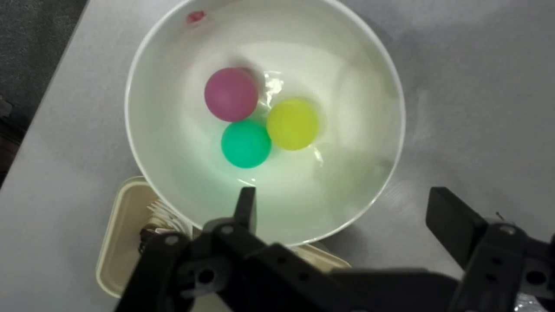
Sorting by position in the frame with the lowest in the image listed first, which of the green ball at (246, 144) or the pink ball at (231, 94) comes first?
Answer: the green ball
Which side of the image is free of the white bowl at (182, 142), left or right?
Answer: right
